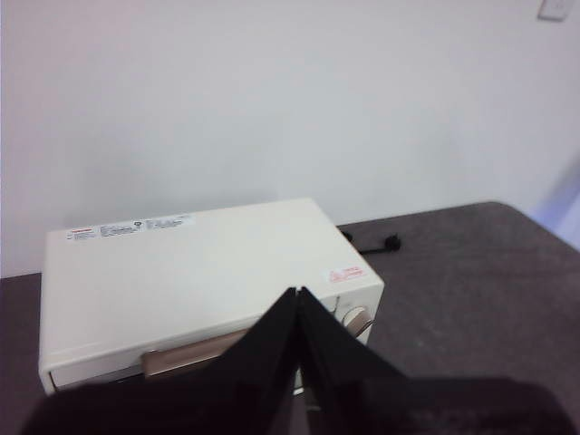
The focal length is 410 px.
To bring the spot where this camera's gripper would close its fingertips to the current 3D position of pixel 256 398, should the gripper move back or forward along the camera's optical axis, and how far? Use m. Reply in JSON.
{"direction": "back", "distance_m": 0.053}

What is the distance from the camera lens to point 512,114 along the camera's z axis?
1006mm

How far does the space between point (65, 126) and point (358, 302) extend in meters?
0.507

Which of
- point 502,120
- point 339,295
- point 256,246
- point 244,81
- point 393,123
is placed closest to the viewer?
point 339,295

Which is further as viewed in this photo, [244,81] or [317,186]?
[317,186]

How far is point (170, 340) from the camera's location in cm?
39.4

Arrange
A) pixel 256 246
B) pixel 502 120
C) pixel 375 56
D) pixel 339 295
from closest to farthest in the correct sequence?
pixel 339 295 → pixel 256 246 → pixel 375 56 → pixel 502 120

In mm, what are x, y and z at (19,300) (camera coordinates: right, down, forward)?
(-454, 134, 675)

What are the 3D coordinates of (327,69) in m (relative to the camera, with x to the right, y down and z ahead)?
(0.056, -0.272, 0.751)

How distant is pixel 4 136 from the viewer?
1.977 feet

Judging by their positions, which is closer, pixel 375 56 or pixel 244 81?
pixel 244 81

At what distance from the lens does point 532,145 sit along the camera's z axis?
43.21 inches

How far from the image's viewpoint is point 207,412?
0.172 ft

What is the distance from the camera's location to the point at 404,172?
38.13 inches

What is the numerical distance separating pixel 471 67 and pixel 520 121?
0.831 ft

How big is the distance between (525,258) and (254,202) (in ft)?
2.041

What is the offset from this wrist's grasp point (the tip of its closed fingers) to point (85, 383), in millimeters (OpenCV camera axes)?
(-195, 123, 257)

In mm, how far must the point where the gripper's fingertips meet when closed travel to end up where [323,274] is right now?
370

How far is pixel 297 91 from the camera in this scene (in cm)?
75.3

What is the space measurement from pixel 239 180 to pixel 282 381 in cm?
72.4

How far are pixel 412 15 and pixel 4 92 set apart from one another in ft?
2.228

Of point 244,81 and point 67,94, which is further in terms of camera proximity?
point 244,81

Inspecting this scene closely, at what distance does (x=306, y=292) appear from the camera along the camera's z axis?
0.128 m

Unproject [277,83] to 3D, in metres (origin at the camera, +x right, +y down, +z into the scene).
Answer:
(-0.034, -0.238, 0.729)

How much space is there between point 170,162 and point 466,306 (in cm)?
60.7

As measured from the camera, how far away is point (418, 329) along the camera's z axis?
0.720m

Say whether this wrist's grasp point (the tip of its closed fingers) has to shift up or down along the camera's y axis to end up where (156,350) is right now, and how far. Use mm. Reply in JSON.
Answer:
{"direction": "down", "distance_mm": 96}
